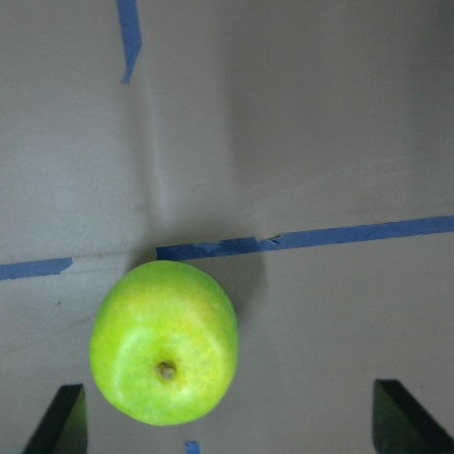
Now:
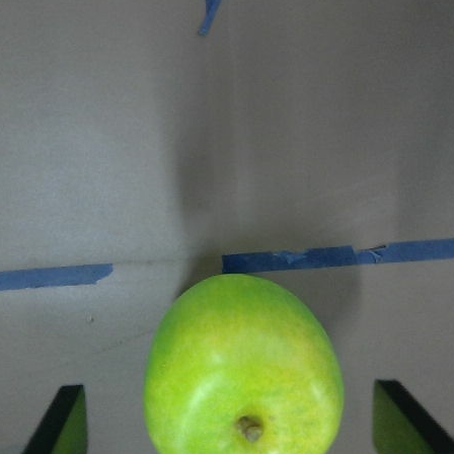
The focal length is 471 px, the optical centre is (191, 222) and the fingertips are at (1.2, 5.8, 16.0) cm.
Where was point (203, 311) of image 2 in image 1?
[129, 284]
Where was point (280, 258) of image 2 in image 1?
[200, 249]
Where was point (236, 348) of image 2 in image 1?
[149, 308]
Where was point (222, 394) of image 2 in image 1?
[141, 342]
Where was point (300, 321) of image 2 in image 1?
[201, 290]
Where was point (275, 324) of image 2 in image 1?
[178, 291]
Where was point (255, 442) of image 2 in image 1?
[170, 379]
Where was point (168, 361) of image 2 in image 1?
[103, 321]
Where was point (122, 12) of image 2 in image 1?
[65, 68]
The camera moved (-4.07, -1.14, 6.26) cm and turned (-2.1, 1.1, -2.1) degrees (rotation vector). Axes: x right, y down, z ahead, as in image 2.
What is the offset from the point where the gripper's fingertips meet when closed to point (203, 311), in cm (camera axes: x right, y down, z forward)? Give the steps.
Match in image 1: (129, 284)
Lens distortion: small
Without the rotation = (129, 284) rotated by (2.1, -1.1, 2.1) degrees = (118, 264)
Shift in x = 118 - 203 = -85 px
Pixels from centre = 118 - 191 = -73 px
Depth = (focal length * move right - pixels from centre * move ahead) / shift = (471 * (-4.07) - (-73) * 6.26) / (-85) = (-1916.97 - (-456.98)) / (-85) = -1459.99 / (-85) = 17.2 cm
Right of the camera = (x - centre x) * depth / focal length = (203 - 191) * 17.2 / 471 = 0.4 cm
Down from the camera = (y - centre y) * depth / focal length = (311 - 222) * 17.2 / 471 = 3.3 cm
From the fingertips = (right, down, depth) - fingertips = (0.4, 3.3, 17.2) - (1.2, 5.8, 16.0) = (-0.8, -2.5, 1.2) cm
Between the fingers? no
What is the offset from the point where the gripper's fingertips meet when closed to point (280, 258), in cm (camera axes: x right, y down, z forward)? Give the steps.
Match in image 1: (200, 249)
Lens distortion: small
Without the rotation = (200, 249) rotated by (2.1, -1.1, 2.1) degrees = (190, 232)
Shift in x = 190 - 280 = -90 px
Pixels from centre = 190 - 191 = -1 px
Depth = (focal length * move right - pixels from centre * move ahead) / shift = (471 * (-4.07) - (-1) * 6.26) / (-90) = (-1916.97 - (-6.26)) / (-90) = -1910.71 / (-90) = 21.2 cm
Right of the camera = (x - centre x) * depth / focal length = (280 - 191) * 21.2 / 471 = 4.0 cm
Down from the camera = (y - centre y) * depth / focal length = (258 - 222) * 21.2 / 471 = 1.6 cm
From the fingertips = (right, down, depth) - fingertips = (4.0, 1.6, 21.2) - (1.2, 5.8, 16.0) = (2.8, -4.2, 5.2) cm
Between the fingers? no
